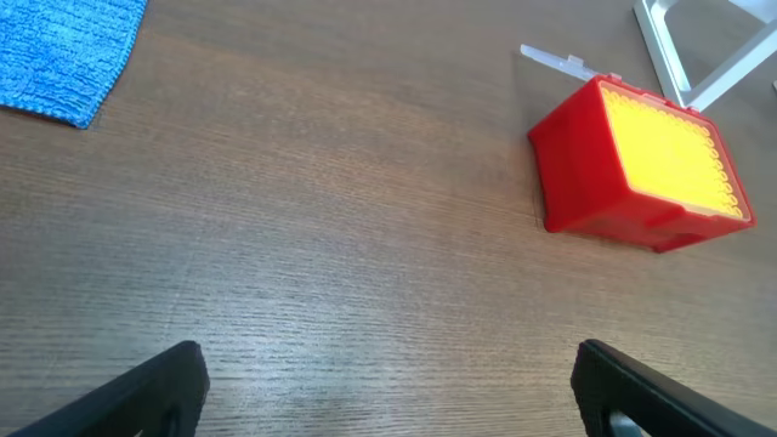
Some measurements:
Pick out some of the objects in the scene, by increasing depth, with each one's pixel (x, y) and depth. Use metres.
1. blue cloth: [60, 58], 0.171 m
2. red pipette tip box: [617, 160], 0.219 m
3. silver metal stand: [658, 51], 0.421 m

